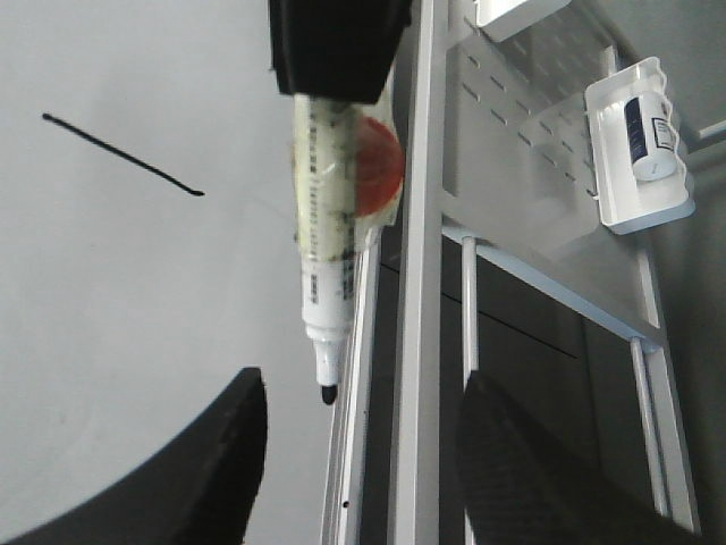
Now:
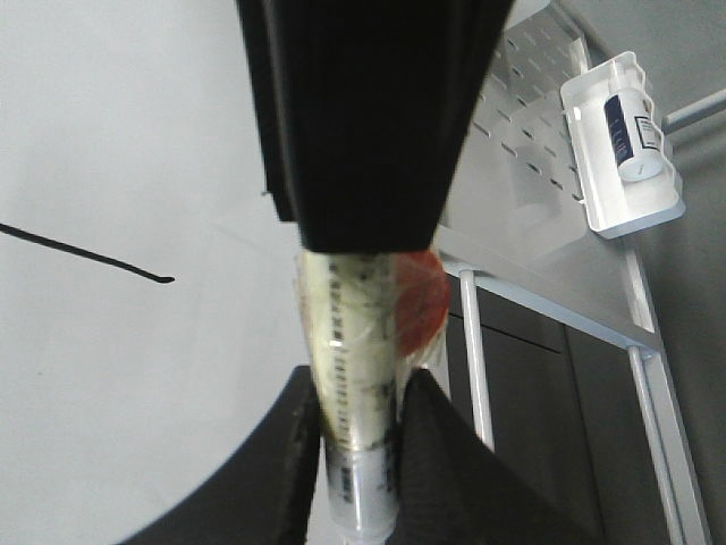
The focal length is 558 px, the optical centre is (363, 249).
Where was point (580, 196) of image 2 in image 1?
[594, 192]
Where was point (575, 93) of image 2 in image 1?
[599, 96]
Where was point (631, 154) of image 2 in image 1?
[645, 153]
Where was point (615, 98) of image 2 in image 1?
[635, 100]
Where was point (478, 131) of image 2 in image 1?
[494, 117]
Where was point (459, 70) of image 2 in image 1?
moved
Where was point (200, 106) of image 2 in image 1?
[237, 61]
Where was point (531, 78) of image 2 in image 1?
[556, 78]
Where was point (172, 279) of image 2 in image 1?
[203, 194]
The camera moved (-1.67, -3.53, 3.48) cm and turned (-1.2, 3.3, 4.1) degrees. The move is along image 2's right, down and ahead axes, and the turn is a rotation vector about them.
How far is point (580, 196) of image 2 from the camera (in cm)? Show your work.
Match in image 1: (594, 192)
Lens distortion: small
Without the rotation = (594, 192) rotated by (1.2, -3.3, -4.1) degrees = (553, 167)
Parallax in y = 167 - 196 = -29 px
Pixels from centre = 167 - 249 = -82 px
Depth = (focal length * move down - pixels from centre * move ahead) / parallax = (558 * (-3.53) - (-82) * 3.48) / (-29) = (-1969.74 - (-285.36)) / (-29) = -1684.38 / (-29) = 58.1 cm
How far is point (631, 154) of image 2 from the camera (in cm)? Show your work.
Match in image 1: (645, 153)
Lens distortion: small
Without the rotation = (645, 153) rotated by (1.2, -3.3, -4.1) degrees = (599, 125)
Parallax in x = 599 - 631 = -32 px
Pixels from centre = 599 - 363 = 236 px
Depth = (focal length * move right - pixels from centre * move ahead) / parallax = (558 * (-1.67) - 236 * 3.48) / (-32) = (-931.86 - 821.28) / (-32) = -1753.14 / (-32) = 54.8 cm
